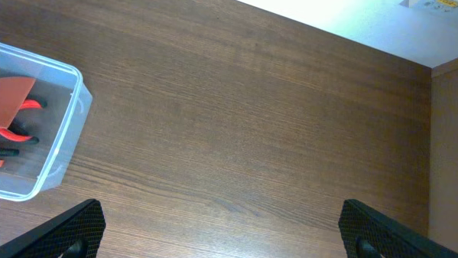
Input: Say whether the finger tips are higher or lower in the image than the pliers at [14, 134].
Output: The finger tips are lower in the image.
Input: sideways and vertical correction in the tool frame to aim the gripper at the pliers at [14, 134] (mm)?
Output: Shift 311 millimeters left and 102 millimeters down.
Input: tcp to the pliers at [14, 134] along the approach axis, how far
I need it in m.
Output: Estimated 0.256 meters.
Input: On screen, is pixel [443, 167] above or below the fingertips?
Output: In the 2D image, pixel [443, 167] is above the fingertips.
